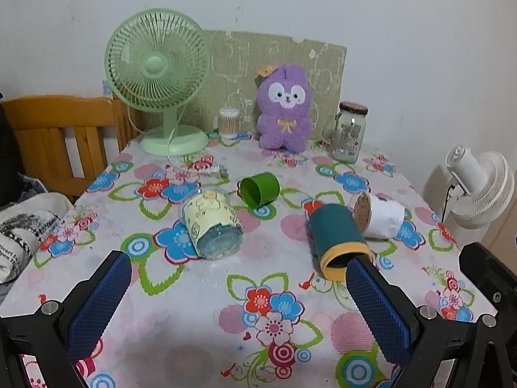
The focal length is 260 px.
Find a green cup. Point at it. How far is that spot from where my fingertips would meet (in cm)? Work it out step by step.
Where the fingertips would meet: at (236, 246), depth ≈ 13.1 cm
Green cup: at (259, 190), depth ≈ 40.2 cm
Ahead = object depth - fingertip depth = 40.2 - 13.1 = 27.1 cm
Right of the fingertips ≈ 3.5 cm
Down from the fingertips ≈ -1.7 cm
Distance = √(ahead² + right² + down²) = √(27.1² + 3.5² + (-1.7)²) = 27.4 cm
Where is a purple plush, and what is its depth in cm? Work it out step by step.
Location: (284, 94)
Edges: (259, 108), (309, 108)
Span in pixels = 309 - 259 = 50 px
True span ≈ 12.3 cm
Depth = focal length × true span / span in pixels = 260 × 12.3 / 50 = 64.0 cm
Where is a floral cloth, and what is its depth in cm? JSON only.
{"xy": [245, 340], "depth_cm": 22.7}
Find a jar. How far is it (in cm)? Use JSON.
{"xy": [350, 121], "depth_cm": 55.9}
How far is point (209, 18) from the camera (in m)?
0.57
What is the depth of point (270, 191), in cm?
41.7
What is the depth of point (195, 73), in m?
0.48
